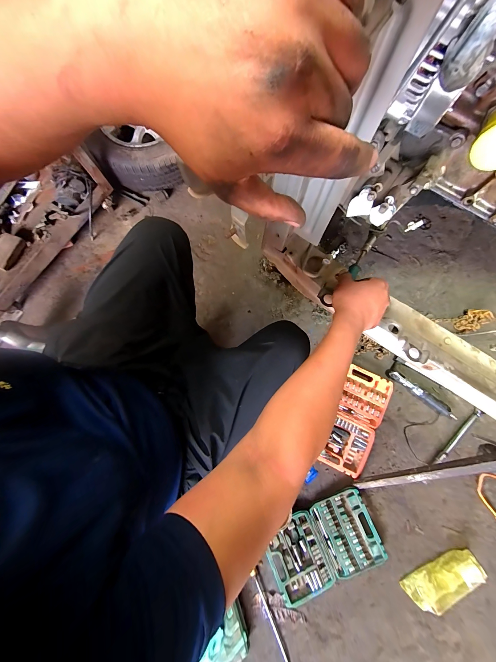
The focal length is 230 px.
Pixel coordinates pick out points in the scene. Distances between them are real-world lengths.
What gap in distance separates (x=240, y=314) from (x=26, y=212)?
1.067 m

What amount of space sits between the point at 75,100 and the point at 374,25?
0.750 ft

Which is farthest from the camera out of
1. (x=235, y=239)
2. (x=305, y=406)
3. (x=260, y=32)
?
(x=235, y=239)

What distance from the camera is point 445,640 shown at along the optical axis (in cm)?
79.1

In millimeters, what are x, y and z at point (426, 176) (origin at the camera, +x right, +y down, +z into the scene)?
(307, -265, 396)

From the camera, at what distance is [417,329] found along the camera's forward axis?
19.18 inches

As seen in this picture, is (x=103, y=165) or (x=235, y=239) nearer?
(x=235, y=239)

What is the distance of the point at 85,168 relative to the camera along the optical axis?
92.0 centimetres

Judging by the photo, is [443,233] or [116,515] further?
[443,233]

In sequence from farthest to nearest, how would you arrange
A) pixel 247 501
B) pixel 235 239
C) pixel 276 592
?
pixel 276 592 → pixel 235 239 → pixel 247 501

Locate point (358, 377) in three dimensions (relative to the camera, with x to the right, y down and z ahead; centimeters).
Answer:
(44.6, 18.7, 93.1)

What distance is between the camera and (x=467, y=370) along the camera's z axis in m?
0.455

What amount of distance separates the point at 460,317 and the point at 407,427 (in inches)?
20.00

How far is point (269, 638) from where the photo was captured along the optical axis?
81.3cm

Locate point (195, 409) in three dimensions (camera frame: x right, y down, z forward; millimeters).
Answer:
(-109, 165, 484)

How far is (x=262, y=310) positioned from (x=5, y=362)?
845mm

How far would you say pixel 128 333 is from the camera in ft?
1.607

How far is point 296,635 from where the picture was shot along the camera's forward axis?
840mm

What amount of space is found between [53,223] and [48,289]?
0.960 ft

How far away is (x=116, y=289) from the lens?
1.543 feet

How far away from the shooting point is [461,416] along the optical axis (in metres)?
0.891

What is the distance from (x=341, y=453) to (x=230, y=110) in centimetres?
103.1

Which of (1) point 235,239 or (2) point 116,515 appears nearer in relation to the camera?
(2) point 116,515
